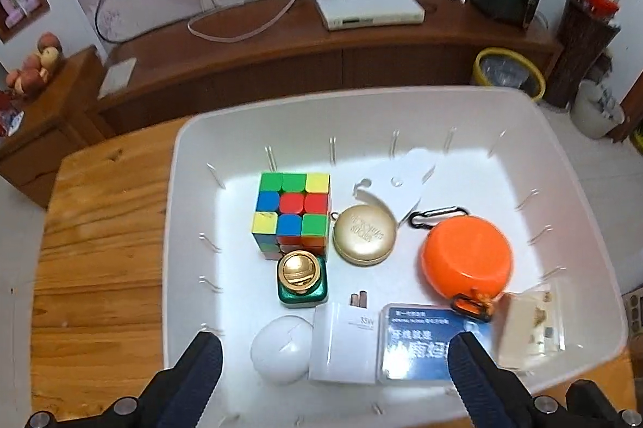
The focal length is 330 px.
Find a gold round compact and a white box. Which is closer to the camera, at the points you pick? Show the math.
Gold round compact: at (362, 235), depth ≈ 27.2 cm
White box: at (345, 346), depth ≈ 22.5 cm
Depths: 22.5 < 27.2
Closer to the camera: white box
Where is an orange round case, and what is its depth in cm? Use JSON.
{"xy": [467, 257], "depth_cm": 23.2}
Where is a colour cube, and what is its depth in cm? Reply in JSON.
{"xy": [293, 211], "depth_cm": 23.9}
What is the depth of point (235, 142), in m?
0.269
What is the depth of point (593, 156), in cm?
110.4
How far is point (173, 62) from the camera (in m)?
0.842
